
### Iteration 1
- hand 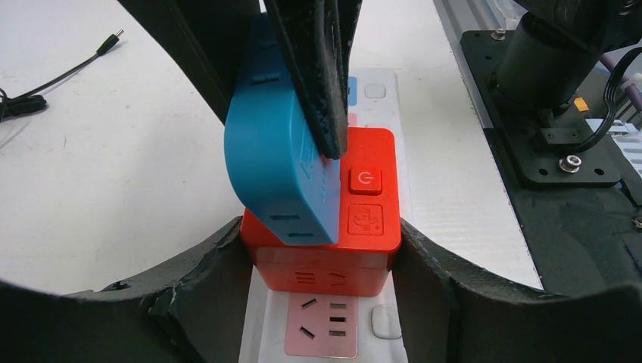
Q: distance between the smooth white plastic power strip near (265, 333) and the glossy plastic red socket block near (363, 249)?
~7.0 centimeters

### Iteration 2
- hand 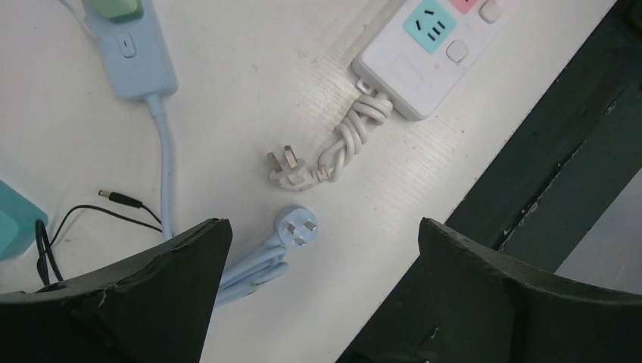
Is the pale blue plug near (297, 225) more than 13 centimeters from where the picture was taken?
Yep
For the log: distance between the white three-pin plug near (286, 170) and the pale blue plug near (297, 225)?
~4.8 centimeters
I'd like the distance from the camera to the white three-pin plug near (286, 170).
~27.8 centimeters

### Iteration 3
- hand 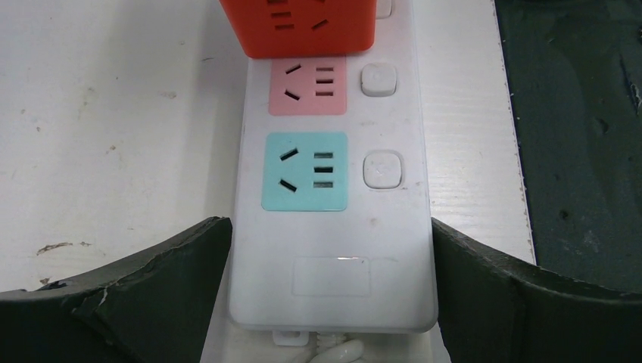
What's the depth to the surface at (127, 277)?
~8.0 centimeters
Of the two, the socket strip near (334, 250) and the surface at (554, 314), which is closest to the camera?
The surface at (554, 314)
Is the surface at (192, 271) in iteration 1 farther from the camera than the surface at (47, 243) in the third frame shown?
Nope
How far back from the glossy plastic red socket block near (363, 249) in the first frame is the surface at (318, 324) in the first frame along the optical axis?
~3.5 centimeters

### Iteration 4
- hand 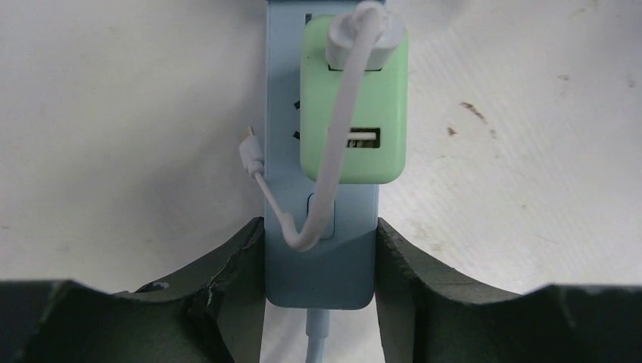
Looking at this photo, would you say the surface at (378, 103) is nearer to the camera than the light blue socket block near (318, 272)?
Yep
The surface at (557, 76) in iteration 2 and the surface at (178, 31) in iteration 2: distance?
~34.4 centimeters
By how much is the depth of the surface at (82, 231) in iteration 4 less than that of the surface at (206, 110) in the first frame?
15.4 centimeters

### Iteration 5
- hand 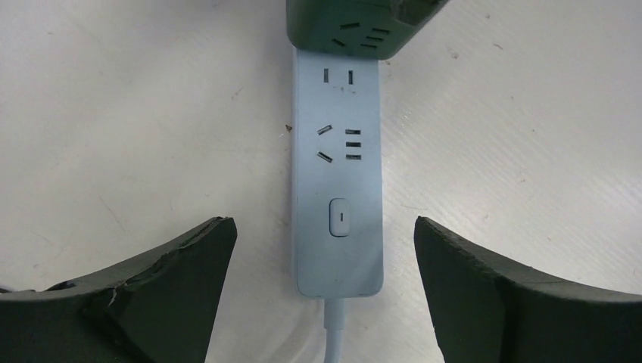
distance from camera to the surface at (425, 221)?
~13.6 centimeters
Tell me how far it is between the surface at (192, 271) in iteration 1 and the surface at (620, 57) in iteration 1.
~31.8 centimeters

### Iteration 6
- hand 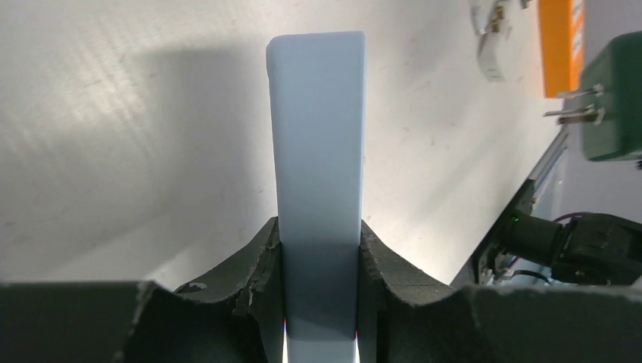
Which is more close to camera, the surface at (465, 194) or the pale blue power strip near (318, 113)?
The pale blue power strip near (318, 113)
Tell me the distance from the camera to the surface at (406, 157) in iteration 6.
~26.5 centimeters
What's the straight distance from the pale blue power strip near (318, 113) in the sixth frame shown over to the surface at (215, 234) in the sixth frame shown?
~8.9 centimeters
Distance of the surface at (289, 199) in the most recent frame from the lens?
~10.3 centimeters
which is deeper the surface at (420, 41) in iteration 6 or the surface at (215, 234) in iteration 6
The surface at (420, 41) in iteration 6
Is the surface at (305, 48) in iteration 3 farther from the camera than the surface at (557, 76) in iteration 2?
Nope
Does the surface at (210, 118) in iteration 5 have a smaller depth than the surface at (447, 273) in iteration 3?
Nope
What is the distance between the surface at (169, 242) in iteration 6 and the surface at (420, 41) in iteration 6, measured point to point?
~22.0 centimeters
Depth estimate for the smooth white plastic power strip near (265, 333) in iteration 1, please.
~14.9 centimeters
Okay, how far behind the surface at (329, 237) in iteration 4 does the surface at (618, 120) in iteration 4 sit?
~6.0 centimeters
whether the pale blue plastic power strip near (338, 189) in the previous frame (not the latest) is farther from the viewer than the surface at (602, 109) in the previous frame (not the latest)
Nope
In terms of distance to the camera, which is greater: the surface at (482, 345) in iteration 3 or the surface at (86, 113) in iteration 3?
The surface at (86, 113) in iteration 3
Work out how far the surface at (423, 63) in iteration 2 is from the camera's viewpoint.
~26.2 centimeters
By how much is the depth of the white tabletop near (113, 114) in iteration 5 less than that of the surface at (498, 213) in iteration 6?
28.3 centimeters
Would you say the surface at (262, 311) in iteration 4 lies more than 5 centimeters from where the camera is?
Yep
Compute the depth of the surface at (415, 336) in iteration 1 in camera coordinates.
~10.4 centimeters
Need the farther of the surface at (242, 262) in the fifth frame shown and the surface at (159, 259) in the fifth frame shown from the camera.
The surface at (242, 262) in the fifth frame shown
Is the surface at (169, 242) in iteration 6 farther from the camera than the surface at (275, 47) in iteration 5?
Nope
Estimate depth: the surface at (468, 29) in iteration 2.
~26.1 centimeters
